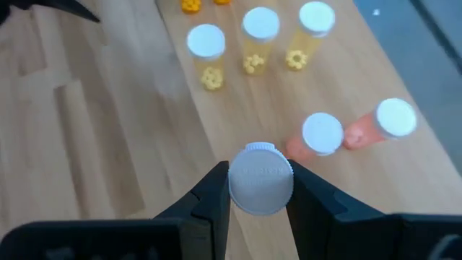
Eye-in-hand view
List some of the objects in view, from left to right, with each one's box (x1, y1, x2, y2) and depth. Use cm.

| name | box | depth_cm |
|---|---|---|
| yellow pill bottle | [186, 24, 225, 90] | 16.3 |
| yellow pill bottle | [242, 7, 280, 75] | 16.7 |
| yellow pill bottle | [285, 1, 335, 71] | 17.0 |
| pink pill bottle | [285, 113, 344, 162] | 14.7 |
| pink pill bottle | [343, 98, 417, 150] | 15.1 |
| orange plastic piece | [344, 111, 386, 150] | 17.8 |

